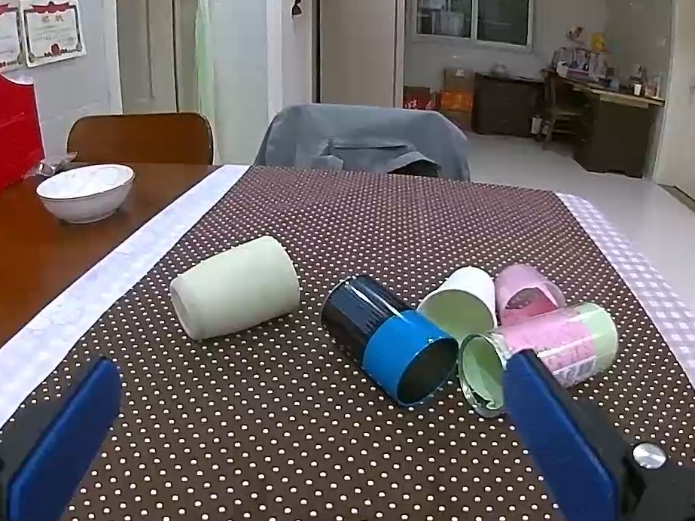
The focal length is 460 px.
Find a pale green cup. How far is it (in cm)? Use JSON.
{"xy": [236, 287], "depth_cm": 39.9}
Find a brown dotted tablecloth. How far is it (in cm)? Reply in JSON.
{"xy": [277, 476], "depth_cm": 27.6}
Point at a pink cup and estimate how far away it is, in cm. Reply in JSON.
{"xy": [529, 295], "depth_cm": 38.8}
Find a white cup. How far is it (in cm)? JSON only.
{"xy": [461, 303], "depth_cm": 37.0}
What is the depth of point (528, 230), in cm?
64.1
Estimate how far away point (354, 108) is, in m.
1.10
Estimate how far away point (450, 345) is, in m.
0.33
